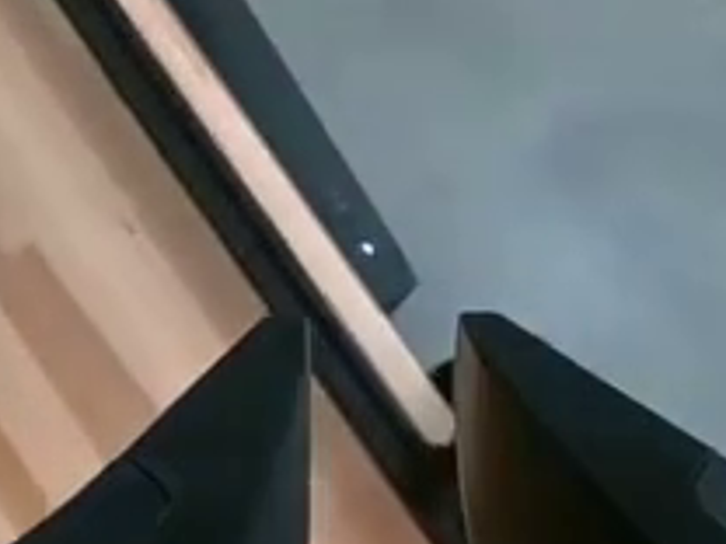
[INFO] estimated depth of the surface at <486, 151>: 1.6 metres
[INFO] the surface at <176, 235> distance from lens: 0.5 metres
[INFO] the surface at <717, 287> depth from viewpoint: 1.7 metres
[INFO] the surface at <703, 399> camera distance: 1.6 metres
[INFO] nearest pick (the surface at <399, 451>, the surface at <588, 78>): the surface at <399, 451>
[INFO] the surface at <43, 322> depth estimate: 0.5 metres
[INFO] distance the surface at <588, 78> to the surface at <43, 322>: 1.3 metres
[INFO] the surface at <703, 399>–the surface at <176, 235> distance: 1.2 metres
